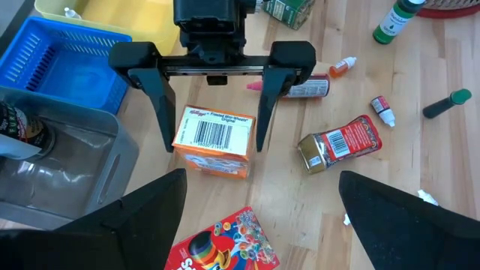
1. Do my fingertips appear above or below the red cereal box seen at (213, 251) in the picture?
above
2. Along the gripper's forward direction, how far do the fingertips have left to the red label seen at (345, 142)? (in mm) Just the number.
168
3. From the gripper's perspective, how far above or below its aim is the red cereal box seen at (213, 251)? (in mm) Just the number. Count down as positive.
153
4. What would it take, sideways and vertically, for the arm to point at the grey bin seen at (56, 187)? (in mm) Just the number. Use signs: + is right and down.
[-258, 116]
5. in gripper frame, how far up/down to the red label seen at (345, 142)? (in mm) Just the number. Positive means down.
47
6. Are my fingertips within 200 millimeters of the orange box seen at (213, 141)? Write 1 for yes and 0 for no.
1
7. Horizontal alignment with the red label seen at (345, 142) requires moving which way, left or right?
right
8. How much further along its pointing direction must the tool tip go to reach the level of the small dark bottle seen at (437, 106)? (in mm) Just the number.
247
